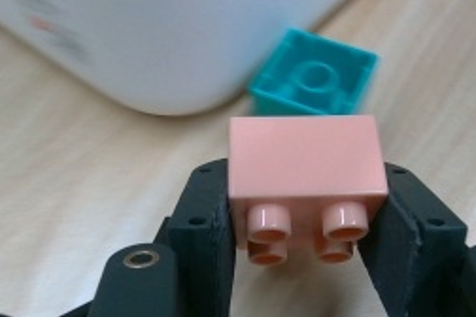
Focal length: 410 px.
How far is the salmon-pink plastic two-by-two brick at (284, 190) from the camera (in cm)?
8.9
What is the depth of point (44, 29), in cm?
12.5
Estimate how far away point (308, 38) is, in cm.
13.9
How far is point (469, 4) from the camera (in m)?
0.180
